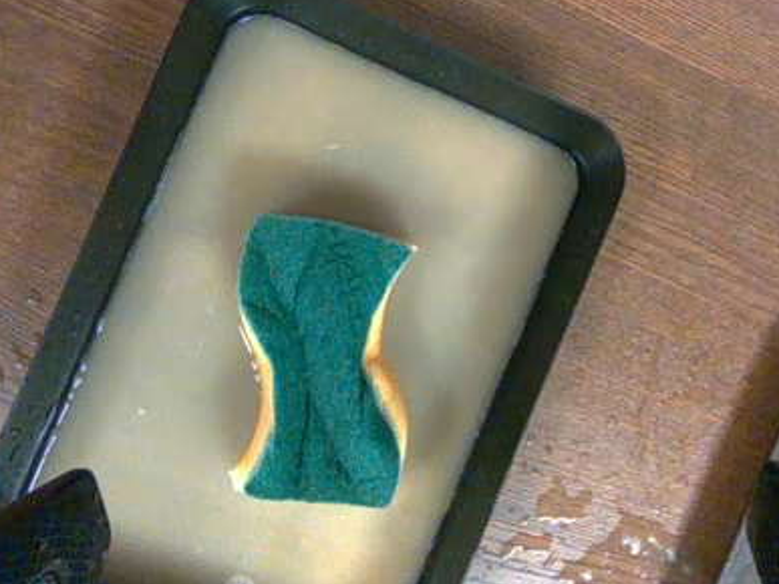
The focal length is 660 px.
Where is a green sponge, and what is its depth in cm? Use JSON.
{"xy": [321, 268], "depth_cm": 26.4}
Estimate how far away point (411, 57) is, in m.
0.281
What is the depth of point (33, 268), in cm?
28.3
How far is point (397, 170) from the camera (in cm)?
29.8
